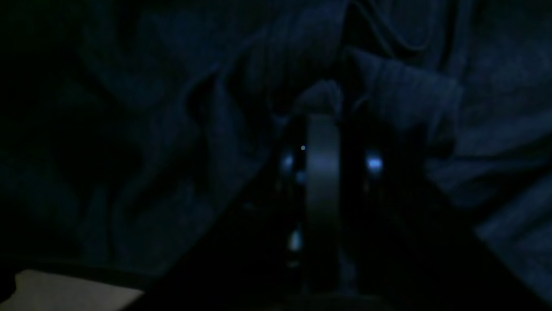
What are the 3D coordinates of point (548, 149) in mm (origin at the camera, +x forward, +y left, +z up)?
(133, -96, 2)

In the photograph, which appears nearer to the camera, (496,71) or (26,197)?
(496,71)

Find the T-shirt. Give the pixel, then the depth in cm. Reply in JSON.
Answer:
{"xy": [383, 81], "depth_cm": 13.5}

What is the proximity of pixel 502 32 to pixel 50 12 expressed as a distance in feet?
0.528

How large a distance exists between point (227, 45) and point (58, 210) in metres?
0.109

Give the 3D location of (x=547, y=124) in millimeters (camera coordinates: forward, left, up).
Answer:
(131, -94, 11)

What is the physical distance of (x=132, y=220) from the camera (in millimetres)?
181

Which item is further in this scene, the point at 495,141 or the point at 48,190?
the point at 48,190

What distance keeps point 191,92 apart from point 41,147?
77mm

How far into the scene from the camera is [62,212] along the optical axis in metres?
0.194

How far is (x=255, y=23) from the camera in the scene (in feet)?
0.475

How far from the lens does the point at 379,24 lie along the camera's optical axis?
133 mm

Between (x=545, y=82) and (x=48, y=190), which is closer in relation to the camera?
(x=545, y=82)

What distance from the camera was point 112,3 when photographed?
6.27 inches

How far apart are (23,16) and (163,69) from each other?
0.060 meters

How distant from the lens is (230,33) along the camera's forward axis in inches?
5.85

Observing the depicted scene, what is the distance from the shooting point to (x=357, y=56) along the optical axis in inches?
5.36

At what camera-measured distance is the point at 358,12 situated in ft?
0.439
